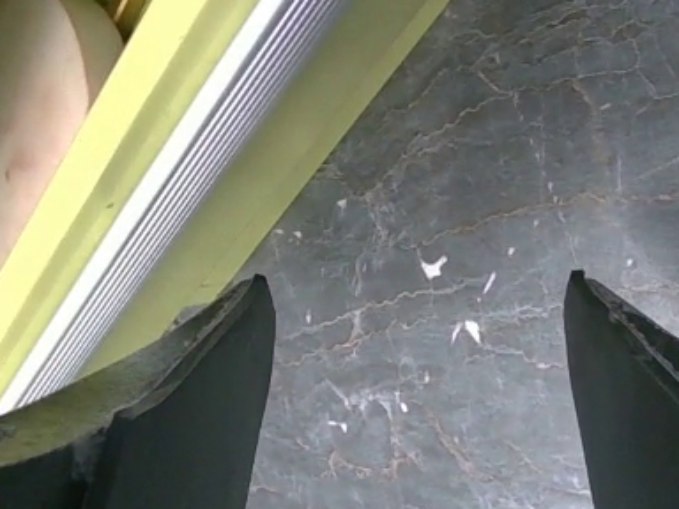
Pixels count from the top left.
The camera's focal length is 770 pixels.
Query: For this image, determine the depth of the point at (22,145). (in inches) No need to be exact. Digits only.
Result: 9
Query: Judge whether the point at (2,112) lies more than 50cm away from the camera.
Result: No.
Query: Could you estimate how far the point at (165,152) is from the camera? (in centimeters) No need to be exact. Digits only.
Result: 13
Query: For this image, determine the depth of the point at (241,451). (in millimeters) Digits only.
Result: 128
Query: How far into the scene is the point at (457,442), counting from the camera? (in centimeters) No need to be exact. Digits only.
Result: 26
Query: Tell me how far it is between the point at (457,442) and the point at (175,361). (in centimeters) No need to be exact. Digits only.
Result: 17
